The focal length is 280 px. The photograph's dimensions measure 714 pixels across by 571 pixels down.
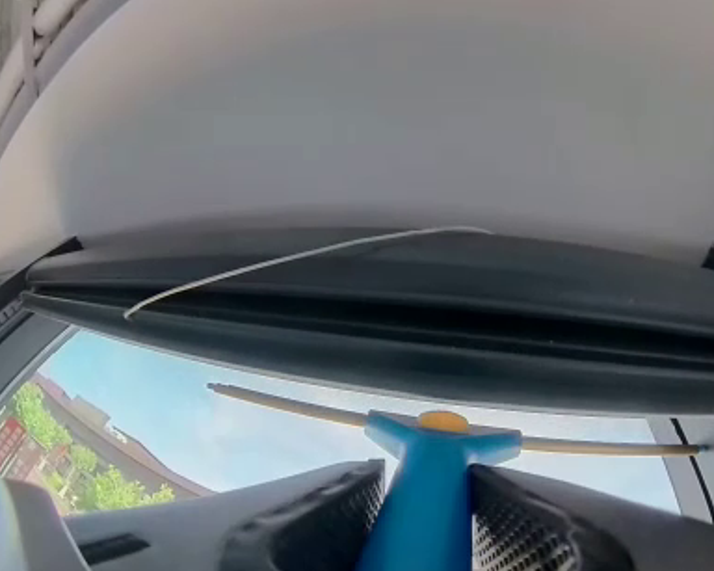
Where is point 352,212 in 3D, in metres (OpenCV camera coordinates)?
(-0.005, -0.060, 0.235)

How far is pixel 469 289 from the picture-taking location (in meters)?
0.114

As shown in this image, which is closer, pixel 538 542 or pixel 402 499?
pixel 538 542

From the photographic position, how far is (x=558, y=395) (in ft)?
0.266

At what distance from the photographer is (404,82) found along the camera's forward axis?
174mm

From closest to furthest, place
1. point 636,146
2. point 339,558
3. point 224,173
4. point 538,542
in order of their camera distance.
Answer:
point 538,542, point 339,558, point 636,146, point 224,173

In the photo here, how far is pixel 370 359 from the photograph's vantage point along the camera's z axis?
10.9 centimetres

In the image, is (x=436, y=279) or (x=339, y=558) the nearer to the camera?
(x=339, y=558)

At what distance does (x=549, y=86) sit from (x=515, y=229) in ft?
0.344

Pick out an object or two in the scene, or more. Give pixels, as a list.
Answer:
- thin cord (285, 257)

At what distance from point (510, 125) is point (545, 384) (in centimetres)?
17.0

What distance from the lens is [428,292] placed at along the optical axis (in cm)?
11.7

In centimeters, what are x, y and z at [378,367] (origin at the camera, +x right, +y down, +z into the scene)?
(0.8, 3.2, 10.7)

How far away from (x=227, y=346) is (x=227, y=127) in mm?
201

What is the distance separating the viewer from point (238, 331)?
0.438ft

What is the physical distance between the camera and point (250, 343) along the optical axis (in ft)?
0.424

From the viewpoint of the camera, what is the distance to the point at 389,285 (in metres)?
0.124

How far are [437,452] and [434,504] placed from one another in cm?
2.2
